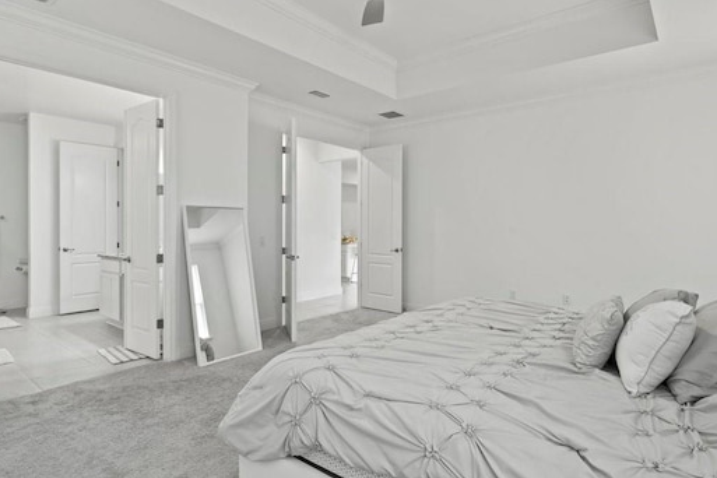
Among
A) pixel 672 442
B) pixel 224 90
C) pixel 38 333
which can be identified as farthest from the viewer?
pixel 38 333

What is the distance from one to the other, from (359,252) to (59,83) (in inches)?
160

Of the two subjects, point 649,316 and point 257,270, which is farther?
point 257,270

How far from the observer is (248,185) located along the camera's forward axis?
4.93 metres

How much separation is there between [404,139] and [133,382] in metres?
4.28

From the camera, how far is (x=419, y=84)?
187 inches

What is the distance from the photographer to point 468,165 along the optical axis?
542 cm

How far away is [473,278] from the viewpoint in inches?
213

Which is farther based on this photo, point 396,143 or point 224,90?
point 396,143

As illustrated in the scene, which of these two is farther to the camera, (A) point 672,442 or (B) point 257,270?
(B) point 257,270

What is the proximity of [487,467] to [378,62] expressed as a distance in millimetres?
4266

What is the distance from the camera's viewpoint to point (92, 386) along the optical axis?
11.5ft

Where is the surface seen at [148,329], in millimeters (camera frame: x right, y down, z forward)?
(-1923, 828, 4191)

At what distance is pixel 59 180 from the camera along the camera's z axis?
6.25 metres

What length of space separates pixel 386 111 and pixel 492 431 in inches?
185

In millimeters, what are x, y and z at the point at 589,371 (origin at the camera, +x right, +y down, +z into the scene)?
(910, 519, 1676)

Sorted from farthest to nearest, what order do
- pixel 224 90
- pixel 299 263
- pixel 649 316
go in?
1. pixel 299 263
2. pixel 224 90
3. pixel 649 316

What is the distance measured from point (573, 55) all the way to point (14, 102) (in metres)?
6.43

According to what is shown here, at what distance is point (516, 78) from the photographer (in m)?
4.17

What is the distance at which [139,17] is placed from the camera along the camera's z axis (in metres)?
3.17

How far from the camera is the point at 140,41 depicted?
3.61 metres

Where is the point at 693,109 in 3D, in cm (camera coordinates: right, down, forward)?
(310, -119, 381)

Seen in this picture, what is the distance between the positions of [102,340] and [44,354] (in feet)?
1.88
